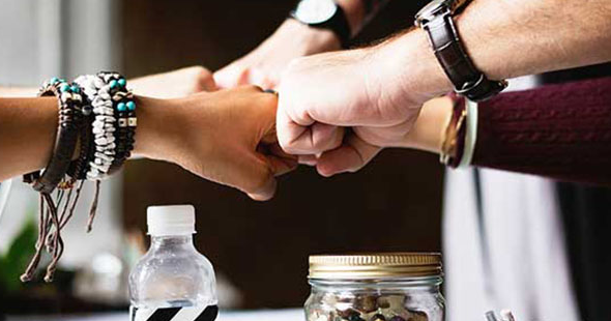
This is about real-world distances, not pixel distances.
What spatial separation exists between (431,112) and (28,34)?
69.2 inches

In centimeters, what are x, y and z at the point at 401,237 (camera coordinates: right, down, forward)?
(25, 20, 255)

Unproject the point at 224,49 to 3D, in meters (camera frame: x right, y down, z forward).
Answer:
(-0.22, -0.30, 2.64)

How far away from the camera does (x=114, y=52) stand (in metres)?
2.72

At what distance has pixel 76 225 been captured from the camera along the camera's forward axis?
108 inches

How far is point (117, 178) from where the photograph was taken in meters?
2.73

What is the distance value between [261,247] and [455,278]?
55 cm

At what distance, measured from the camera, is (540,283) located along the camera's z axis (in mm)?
2292

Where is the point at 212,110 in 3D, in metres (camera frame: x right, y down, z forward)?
(-0.09, -0.05, 0.95)

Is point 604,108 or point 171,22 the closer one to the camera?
point 604,108

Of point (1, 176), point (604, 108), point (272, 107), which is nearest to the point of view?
point (1, 176)

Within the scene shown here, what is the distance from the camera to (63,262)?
2.65m

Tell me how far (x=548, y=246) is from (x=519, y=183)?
16 centimetres

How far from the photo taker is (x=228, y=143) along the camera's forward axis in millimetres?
956

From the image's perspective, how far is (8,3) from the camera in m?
2.66

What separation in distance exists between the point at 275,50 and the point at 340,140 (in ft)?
1.05

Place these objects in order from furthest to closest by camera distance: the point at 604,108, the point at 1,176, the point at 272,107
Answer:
the point at 604,108 → the point at 272,107 → the point at 1,176

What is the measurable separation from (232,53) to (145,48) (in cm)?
25

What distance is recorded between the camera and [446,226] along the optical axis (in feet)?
8.09

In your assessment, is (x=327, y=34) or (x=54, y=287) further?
(x=54, y=287)

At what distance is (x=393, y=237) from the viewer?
2.56 metres

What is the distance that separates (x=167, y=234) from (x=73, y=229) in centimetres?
211

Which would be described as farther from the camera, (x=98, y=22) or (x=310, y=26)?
(x=98, y=22)
